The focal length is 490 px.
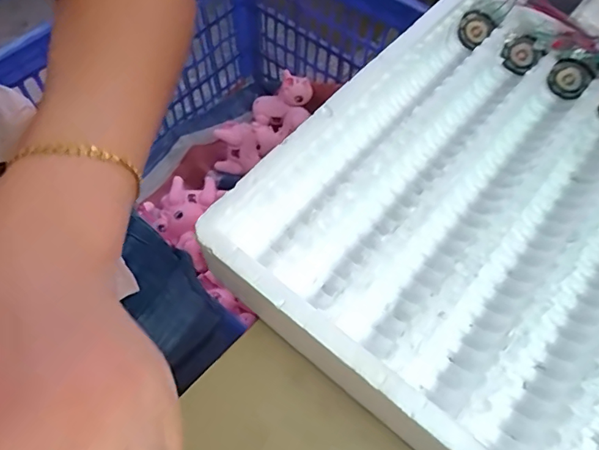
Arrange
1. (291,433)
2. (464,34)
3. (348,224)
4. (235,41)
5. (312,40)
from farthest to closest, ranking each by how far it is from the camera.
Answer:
(235,41), (312,40), (464,34), (348,224), (291,433)

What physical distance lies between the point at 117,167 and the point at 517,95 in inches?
8.56

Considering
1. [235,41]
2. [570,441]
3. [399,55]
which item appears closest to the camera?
[570,441]

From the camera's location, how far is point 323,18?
99.0cm

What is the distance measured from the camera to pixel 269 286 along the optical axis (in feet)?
0.671

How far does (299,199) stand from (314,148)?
0.027 meters

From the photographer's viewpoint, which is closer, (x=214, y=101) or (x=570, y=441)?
(x=570, y=441)

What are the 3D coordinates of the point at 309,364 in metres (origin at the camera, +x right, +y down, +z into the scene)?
(0.005, 0.065, 0.228)

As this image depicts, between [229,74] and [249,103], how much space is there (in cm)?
9.3

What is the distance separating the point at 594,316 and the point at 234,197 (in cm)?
17.8

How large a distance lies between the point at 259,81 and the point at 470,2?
1.050 metres

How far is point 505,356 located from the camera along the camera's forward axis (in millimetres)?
200

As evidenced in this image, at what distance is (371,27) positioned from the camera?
904 mm

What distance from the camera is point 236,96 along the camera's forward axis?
50.94 inches

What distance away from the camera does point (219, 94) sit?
1.274 m

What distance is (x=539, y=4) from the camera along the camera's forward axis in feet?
0.980

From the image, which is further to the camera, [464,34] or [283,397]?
[464,34]

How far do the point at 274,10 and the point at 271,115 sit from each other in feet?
0.776

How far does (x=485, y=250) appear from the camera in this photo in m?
0.222

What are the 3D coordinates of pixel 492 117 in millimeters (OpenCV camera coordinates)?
(106, -59, 268)

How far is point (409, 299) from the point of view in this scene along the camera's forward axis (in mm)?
236

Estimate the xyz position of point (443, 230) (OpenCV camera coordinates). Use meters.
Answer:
(0.075, 0.003, 0.256)

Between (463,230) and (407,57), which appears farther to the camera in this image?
(407,57)
